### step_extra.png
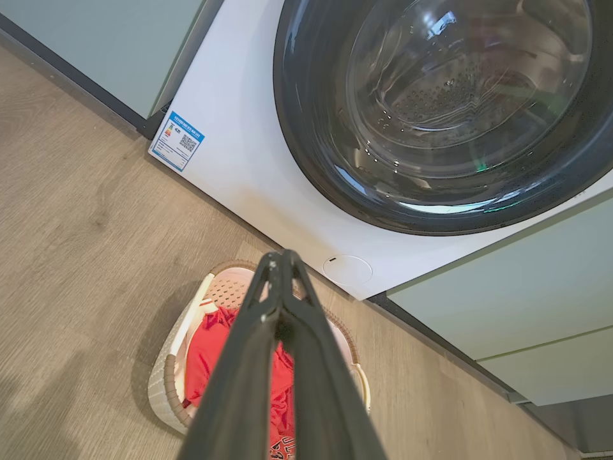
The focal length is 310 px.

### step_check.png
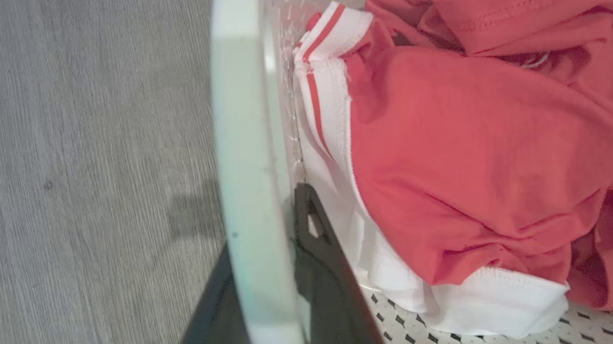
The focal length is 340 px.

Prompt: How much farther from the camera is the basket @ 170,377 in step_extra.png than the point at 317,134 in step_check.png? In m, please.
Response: 0.176 metres

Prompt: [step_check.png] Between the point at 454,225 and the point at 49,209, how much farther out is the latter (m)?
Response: 0.201 metres

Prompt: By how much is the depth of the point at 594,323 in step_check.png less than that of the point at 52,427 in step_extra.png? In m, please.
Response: 0.167 metres

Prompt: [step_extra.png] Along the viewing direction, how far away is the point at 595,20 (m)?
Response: 0.349 metres

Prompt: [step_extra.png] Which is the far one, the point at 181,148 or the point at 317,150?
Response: the point at 181,148

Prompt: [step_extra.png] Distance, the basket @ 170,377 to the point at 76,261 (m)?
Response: 0.260 metres

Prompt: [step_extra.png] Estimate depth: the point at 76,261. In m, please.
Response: 0.449 metres

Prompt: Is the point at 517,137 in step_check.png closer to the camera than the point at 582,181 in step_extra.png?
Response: yep

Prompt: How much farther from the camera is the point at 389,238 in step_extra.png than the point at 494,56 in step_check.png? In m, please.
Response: 0.478 metres

